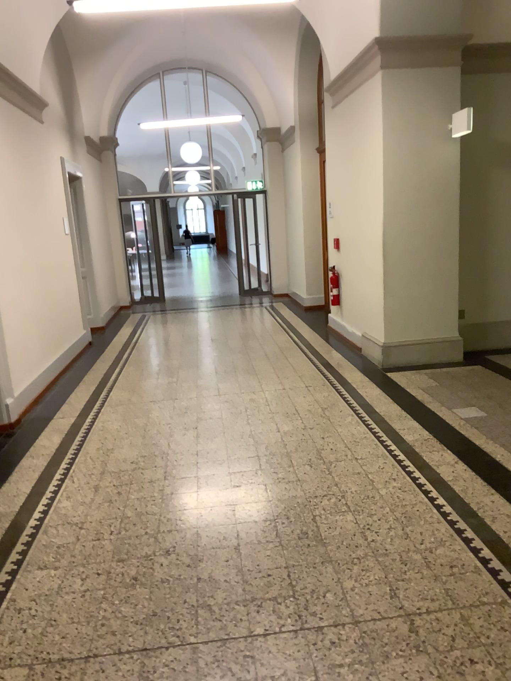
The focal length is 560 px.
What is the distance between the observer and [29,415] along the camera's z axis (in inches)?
195

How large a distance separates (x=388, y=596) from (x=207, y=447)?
1.87 metres

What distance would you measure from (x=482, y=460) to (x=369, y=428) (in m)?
0.84

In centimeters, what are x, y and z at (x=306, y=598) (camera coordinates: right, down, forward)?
(20, 105, 229)

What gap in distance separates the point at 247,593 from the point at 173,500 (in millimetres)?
943

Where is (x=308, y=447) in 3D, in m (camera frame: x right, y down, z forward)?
(0.35, 0.73, 3.79)

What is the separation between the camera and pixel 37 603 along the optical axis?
93.0 inches

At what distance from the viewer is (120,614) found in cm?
226

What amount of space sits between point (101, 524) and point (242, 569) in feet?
2.88

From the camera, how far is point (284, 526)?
2822 millimetres

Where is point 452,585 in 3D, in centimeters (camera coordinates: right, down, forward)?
(80, 101, 231)

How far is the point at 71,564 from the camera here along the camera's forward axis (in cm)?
262

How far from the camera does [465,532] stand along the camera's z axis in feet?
8.72

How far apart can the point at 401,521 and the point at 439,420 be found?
148 cm

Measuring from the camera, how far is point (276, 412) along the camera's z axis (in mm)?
4488

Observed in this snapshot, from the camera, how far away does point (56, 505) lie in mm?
3199

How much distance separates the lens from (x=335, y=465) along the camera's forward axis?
3484 mm
